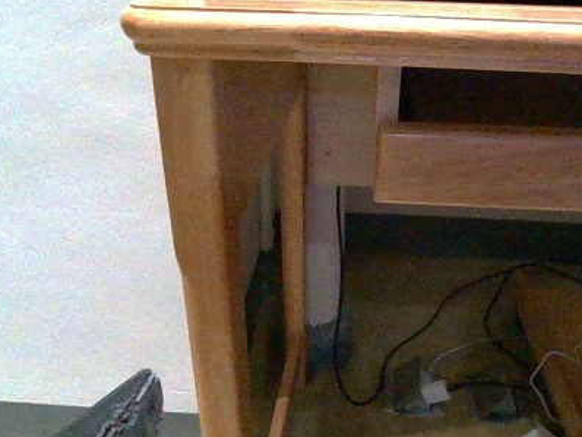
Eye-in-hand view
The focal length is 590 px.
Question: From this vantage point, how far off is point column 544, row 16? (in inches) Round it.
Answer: 12 inches

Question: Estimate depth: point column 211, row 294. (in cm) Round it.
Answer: 41 centimeters

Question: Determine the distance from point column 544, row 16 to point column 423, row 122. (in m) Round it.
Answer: 0.08 meters

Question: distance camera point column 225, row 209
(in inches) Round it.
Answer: 15 inches

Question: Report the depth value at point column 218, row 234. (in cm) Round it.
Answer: 39 centimeters

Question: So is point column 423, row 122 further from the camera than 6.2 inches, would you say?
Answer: Yes

